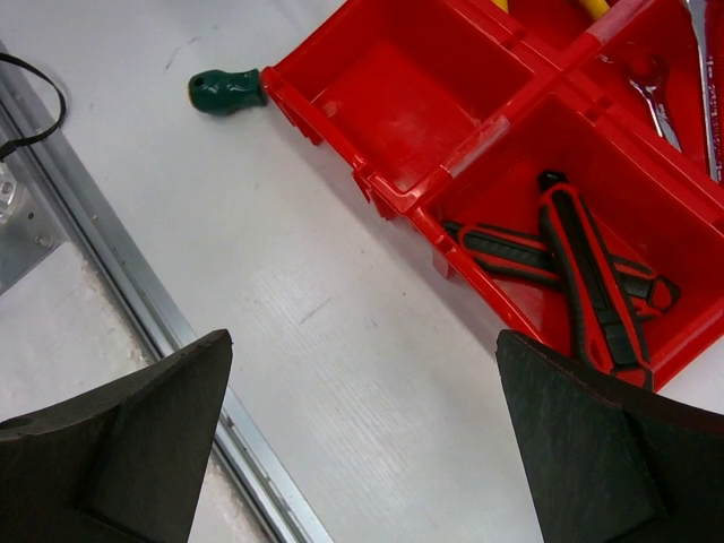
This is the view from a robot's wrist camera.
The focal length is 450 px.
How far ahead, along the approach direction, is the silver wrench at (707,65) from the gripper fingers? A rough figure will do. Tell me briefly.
I'd say 19 centimeters.

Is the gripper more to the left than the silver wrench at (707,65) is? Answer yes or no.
yes

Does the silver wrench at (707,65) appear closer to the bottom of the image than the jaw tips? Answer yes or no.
No.

